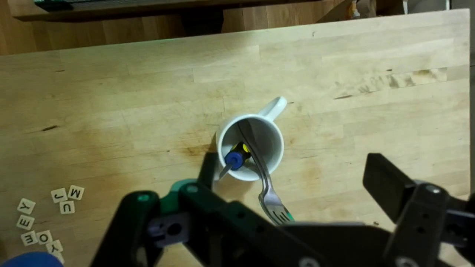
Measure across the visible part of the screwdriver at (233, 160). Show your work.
Actual size ≈ 5.4 cm
Endpoints: (219, 176), (246, 146)
Apparent size = √((246 - 219)² + (176 - 146)²) = 40 px
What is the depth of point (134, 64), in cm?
39.1
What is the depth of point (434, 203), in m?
0.10
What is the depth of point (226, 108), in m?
0.42
